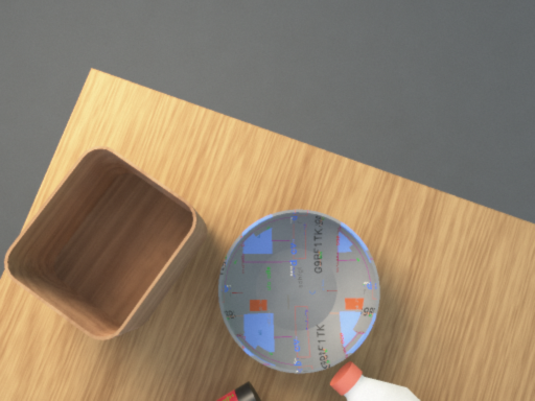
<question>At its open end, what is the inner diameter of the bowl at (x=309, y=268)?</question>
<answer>15 cm</answer>
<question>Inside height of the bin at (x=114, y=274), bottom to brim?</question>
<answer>10 cm</answer>
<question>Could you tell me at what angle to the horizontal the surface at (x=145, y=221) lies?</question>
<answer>0 degrees</answer>
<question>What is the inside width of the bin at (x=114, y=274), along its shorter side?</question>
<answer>11 cm</answer>
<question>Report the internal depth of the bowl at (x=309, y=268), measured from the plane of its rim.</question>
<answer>4 cm</answer>
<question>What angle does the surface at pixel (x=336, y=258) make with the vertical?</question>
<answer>61 degrees</answer>
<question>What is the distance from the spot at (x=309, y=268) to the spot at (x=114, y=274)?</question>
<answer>20 cm</answer>
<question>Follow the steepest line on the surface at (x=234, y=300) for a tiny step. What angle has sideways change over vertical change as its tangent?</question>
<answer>48 degrees</answer>
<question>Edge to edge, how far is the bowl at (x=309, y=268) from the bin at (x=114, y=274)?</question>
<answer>3 cm</answer>
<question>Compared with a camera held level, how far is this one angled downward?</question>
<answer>81 degrees</answer>
